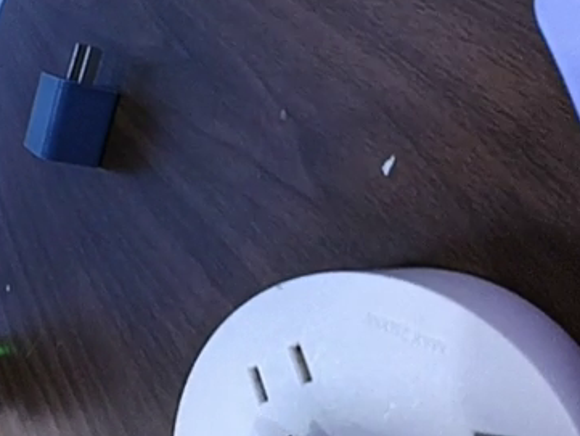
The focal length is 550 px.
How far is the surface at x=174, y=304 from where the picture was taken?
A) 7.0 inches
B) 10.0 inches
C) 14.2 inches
A
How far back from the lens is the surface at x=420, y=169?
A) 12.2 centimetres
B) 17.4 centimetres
A
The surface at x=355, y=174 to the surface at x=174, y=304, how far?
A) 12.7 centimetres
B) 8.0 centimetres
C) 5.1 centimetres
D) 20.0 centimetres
B
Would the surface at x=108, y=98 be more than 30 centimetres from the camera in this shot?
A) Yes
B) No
B
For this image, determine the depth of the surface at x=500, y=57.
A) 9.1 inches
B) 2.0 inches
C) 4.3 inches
C
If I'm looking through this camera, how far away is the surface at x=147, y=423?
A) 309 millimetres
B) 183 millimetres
B
